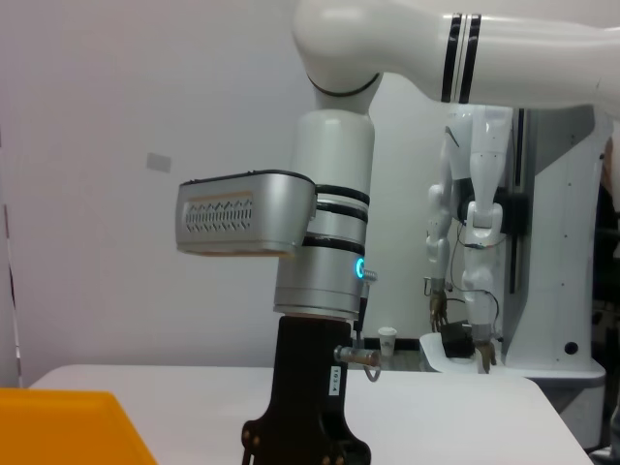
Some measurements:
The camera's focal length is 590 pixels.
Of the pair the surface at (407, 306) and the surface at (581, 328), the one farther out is the surface at (407, 306).
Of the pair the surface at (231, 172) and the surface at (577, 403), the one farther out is the surface at (577, 403).
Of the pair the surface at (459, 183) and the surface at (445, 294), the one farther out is the surface at (445, 294).
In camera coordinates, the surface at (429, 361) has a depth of 2.17 m.
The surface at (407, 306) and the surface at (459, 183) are 1.00 m apart.
